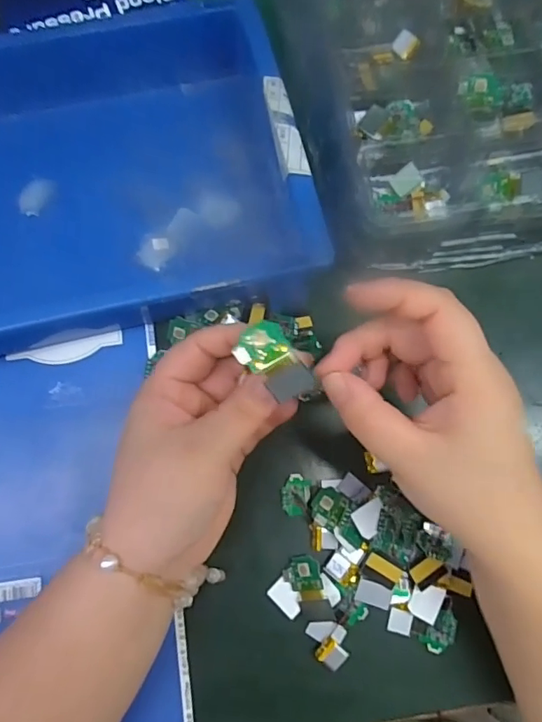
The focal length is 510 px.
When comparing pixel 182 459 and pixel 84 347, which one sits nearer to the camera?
pixel 182 459

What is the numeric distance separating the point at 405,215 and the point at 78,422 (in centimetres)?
24.7

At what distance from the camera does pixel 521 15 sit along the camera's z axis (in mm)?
359

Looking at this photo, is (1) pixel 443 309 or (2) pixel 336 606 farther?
(2) pixel 336 606

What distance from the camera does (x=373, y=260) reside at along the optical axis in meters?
0.327

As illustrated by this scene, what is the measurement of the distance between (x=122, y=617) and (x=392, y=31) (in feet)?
1.319

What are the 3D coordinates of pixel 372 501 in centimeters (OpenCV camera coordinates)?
(6.2, 8.6, 31.1)

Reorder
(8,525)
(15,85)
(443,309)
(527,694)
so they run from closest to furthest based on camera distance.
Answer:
(443,309), (527,694), (8,525), (15,85)

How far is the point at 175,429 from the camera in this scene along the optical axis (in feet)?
0.795

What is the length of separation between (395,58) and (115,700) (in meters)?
0.424

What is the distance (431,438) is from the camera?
0.732 feet

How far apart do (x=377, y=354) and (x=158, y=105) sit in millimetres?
269

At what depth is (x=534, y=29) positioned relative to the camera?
356 mm

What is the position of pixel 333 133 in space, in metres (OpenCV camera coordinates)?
(0.041, -0.148, 0.330)

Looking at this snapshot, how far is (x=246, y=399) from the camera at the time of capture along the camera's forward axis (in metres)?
0.243

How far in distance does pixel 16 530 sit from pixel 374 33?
412 millimetres

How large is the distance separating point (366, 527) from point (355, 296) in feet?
0.515

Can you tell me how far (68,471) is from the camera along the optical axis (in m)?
0.326

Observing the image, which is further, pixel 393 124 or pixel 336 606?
pixel 393 124

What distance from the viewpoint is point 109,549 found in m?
0.238

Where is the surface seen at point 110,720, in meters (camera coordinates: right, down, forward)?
(-0.080, 0.181, 0.255)

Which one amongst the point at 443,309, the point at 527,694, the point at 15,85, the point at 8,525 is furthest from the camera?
the point at 15,85

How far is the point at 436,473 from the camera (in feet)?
0.742
